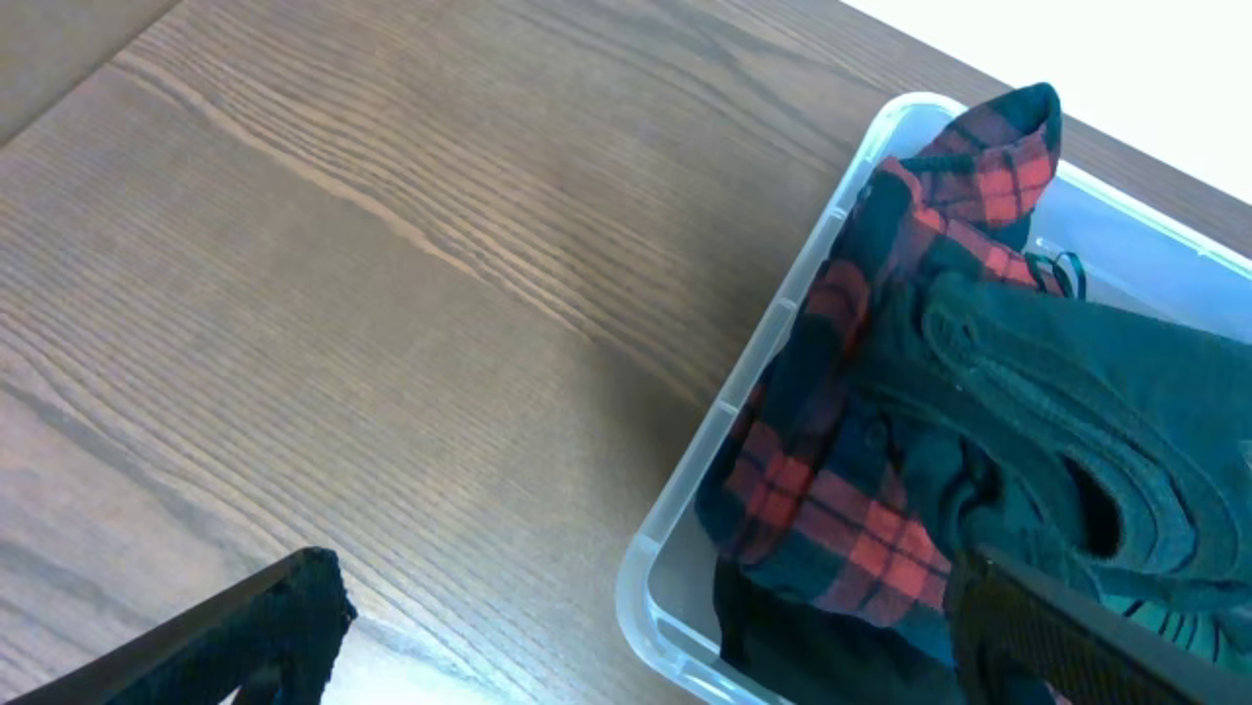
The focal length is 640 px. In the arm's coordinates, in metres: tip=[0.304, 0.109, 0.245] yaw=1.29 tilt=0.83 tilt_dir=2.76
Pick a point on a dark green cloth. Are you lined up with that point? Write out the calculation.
Dark green cloth: at (1096, 392)
Going straight down, the gripper lands at: (572, 593)
Error right in the image ≈ 0.171 m
Error up in the image ≈ 0.064 m
Image right, in the arm's axes = (cos(yaw), sin(yaw)) = (cos(1.29), sin(1.29)) = (0.277, 0.961)
Image up, in the arm's axes = (-sin(yaw), cos(yaw)) = (-0.961, 0.277)
Move = error right × image right + error up × image up = 0.171 × (0.277, 0.961) + 0.064 × (-0.961, 0.277) = (-0.014, 0.182) m
New position = tip + move = (0.304, 0.109) + (-0.014, 0.182) = (0.290, 0.291) m
Distance to move = √((-0.014)² + 0.182²) = 0.183 m
Lined up (within 0.02 m)? 0.183 ≥ 0.02, so no
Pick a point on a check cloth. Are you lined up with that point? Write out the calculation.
Check cloth: at (939, 216)
Going straight down, the gripper lands at: (572, 593)
Error right in the image ≈ 0.146 m
Error up in the image ≈ 0.151 m
Image right, in the arm's axes = (cos(yaw), sin(yaw)) = (cos(1.29), sin(1.29)) = (0.277, 0.961)
Image up, in the arm's axes = (-sin(yaw), cos(yaw)) = (-0.961, 0.277)
Move = error right × image right + error up × image up = 0.146 × (0.277, 0.961) + 0.151 × (-0.961, 0.277) = (-0.105, 0.182) m
New position = tip + move = (0.304, 0.109) + (-0.105, 0.182) = (0.199, 0.291) m
Distance to move = √((-0.105)² + 0.182²) = 0.210 m
Lined up (within 0.02 m)? 0.210 ≥ 0.02, so no
